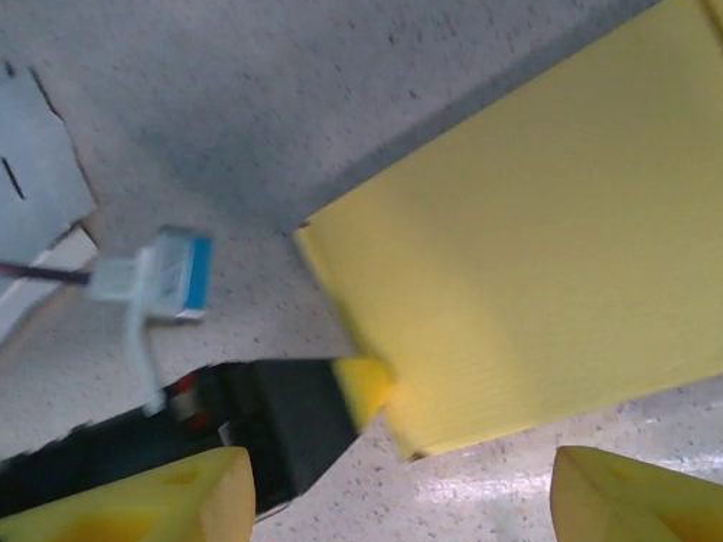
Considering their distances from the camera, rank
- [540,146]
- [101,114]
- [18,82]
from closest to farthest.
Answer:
1. [540,146]
2. [101,114]
3. [18,82]

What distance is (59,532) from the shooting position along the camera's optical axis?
69 millimetres

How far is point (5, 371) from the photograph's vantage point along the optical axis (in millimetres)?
536

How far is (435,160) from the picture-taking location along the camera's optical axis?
253mm

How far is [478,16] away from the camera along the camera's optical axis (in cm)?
26.2

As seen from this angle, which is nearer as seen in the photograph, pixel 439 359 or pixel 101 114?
pixel 439 359

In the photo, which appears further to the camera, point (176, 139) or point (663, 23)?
point (176, 139)

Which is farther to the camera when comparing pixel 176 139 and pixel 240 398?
pixel 176 139

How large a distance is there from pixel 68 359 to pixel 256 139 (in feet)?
0.893

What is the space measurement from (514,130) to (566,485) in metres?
0.178

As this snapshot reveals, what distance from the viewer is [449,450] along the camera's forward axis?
275 millimetres

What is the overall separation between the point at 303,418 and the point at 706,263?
0.169 metres

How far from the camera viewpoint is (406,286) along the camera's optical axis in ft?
0.881

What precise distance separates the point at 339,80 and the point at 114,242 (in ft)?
0.737

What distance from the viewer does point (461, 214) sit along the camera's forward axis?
9.82 inches

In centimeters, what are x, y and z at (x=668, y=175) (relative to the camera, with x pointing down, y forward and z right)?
(-3.6, 20.5, 11.5)

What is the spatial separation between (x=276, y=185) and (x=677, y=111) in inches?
8.55

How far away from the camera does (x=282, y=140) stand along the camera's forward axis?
0.333 meters

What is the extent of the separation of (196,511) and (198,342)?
33.5cm

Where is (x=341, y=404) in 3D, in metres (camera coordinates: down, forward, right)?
(0.058, 0.245, -0.008)

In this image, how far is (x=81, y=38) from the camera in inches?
16.26

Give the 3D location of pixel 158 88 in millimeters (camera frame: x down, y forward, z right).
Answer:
(-121, 380, -134)

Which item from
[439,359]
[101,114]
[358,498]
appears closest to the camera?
[439,359]
